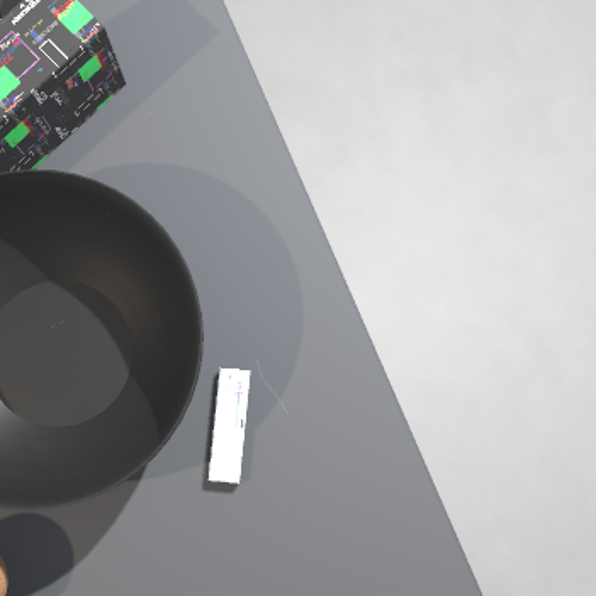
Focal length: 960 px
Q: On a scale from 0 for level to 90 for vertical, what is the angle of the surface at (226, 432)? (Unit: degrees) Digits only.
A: 0
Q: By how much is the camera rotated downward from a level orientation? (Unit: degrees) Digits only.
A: 79
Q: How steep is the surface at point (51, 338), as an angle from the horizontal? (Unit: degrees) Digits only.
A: 0
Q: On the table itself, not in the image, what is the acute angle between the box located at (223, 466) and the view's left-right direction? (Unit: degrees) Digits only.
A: 85
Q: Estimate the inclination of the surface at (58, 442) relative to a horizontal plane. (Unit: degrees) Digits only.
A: 32
